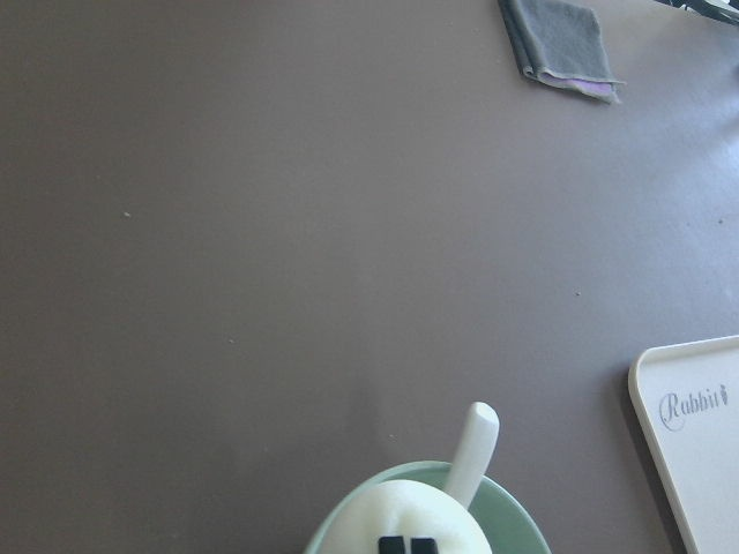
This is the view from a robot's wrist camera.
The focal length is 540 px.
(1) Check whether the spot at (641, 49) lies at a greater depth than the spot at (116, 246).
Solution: Yep.
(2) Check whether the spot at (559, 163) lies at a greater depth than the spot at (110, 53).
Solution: Yep.
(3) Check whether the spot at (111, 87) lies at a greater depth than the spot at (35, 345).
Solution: Yep.
